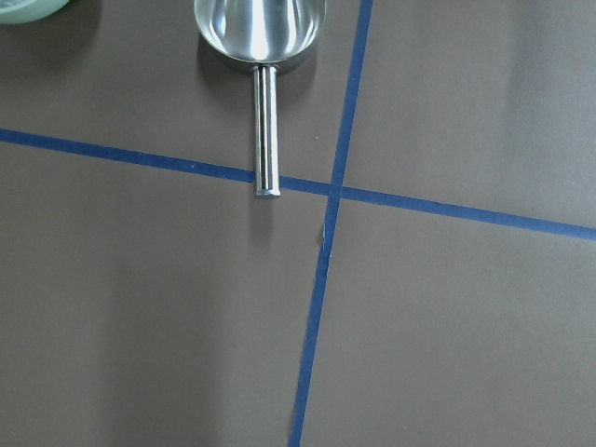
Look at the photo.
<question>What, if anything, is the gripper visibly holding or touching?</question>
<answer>Nothing visible; no gripper is in view.</answer>
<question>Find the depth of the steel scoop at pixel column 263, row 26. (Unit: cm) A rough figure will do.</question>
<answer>33 cm.</answer>
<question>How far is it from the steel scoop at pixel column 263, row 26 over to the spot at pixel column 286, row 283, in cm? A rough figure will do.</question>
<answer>20 cm.</answer>
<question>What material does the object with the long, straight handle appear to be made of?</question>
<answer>It appears to be made of shiny metal.</answer>
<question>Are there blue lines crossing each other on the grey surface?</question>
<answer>Yes, blue lines cross each other on the grey surface.</answer>
